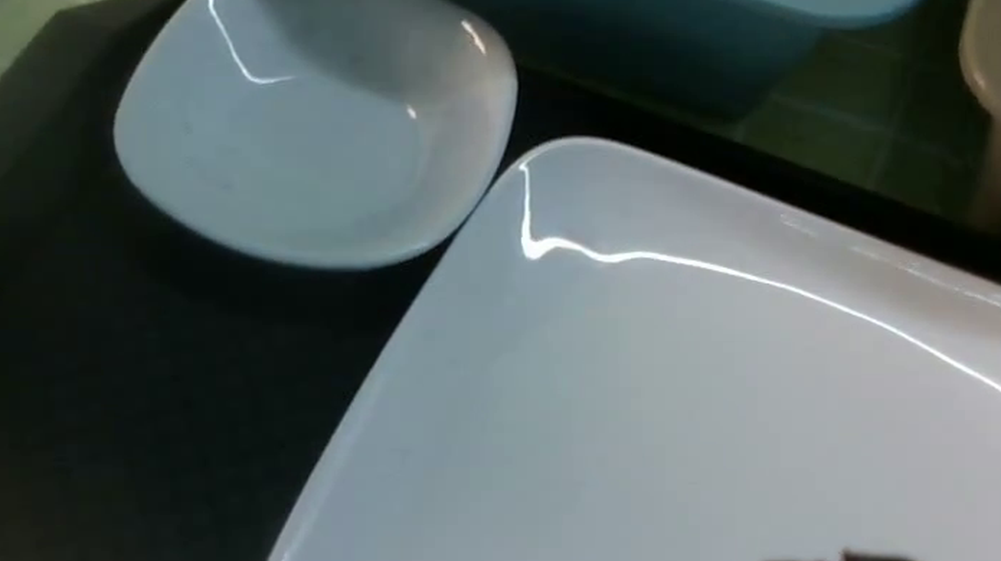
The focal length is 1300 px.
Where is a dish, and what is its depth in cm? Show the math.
Pixel: (311, 115)
Opposite edges: (141, 59), (492, 176)
Size in the image = sqrt((492 - 141)**2 + (176 - 59)**2) = 370 px
Actual size ~ 13.0 cm
Depth = focal length * actual size / size in the image = 1300 * 13.0 / 370 = 45.7 cm
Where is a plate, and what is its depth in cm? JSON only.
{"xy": [706, 423], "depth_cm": 40.3}
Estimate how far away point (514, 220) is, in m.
0.431
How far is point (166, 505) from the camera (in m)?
0.394
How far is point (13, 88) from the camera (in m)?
0.448
